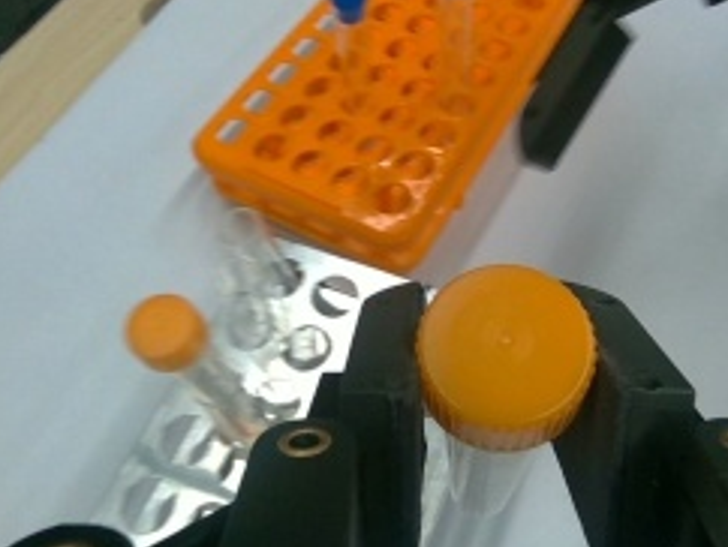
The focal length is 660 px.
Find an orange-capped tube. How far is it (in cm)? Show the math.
Location: (506, 365)
Opposite edges: (481, 268), (533, 450)
Apparent size = √((533 - 481)² + (450 - 268)²) = 189 px
True size ≈ 2.4 cm
Distance = focal length × true size / apparent size = 660 × 2.4 / 189 = 8.4 cm
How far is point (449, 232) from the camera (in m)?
0.351
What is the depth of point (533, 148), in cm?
17.3
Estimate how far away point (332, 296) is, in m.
0.250
